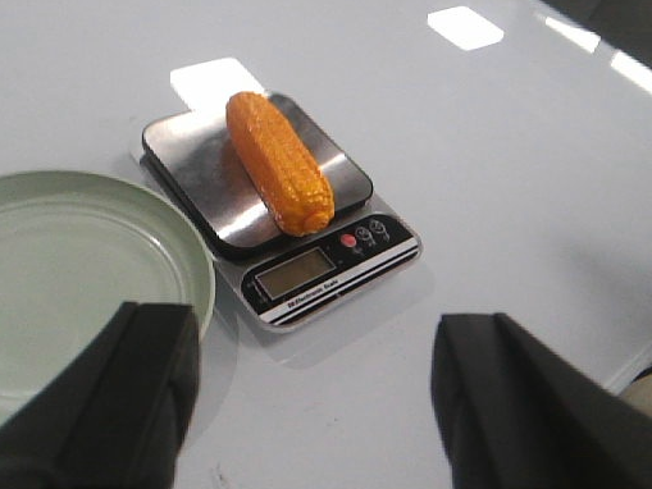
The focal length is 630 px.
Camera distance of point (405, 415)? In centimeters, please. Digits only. 40.0
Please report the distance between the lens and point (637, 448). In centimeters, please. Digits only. 7.4
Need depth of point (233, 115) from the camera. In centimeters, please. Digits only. 45.1
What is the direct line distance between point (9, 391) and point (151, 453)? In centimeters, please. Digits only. 31.2
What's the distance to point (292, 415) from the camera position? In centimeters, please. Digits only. 38.5
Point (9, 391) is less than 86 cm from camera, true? Yes
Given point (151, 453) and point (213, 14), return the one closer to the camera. point (151, 453)
